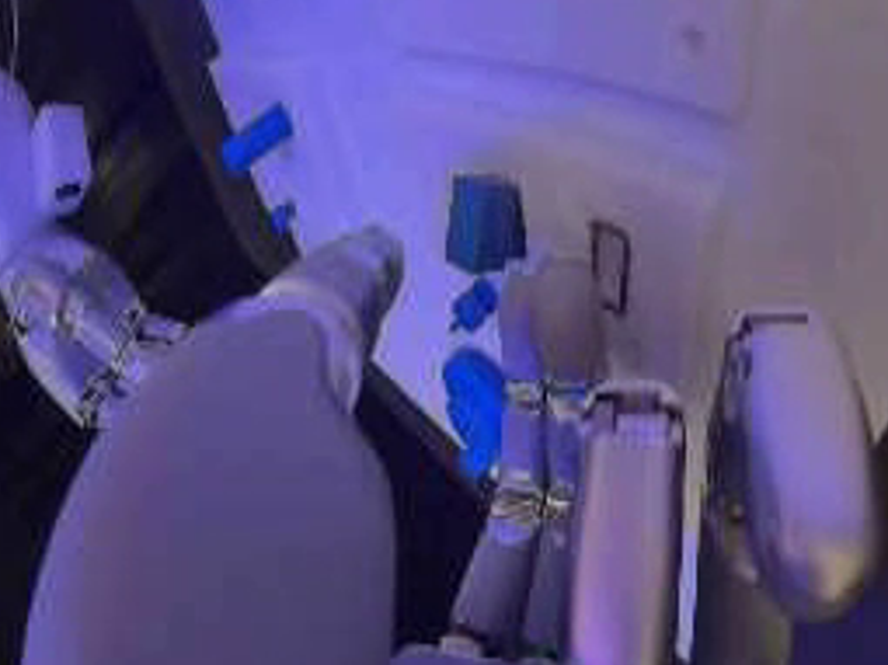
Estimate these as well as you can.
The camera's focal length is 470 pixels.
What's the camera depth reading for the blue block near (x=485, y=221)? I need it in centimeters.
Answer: 12.9 cm
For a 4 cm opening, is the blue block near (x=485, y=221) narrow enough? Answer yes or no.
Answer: yes
